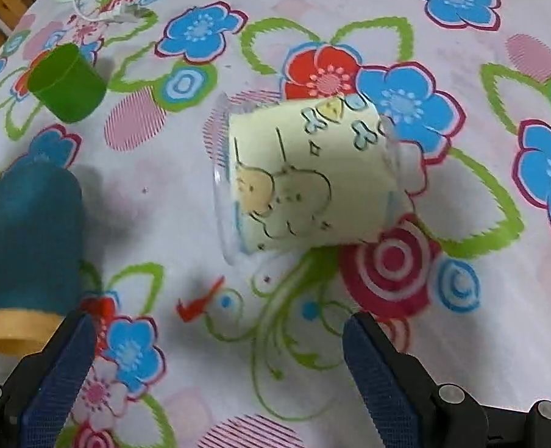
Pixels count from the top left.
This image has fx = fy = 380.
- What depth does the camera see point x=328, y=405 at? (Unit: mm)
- 156 mm
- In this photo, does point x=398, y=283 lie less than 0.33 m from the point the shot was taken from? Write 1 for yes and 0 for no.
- 1
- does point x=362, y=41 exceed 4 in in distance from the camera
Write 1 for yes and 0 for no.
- 1
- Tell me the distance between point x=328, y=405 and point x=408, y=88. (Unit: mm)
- 185 mm
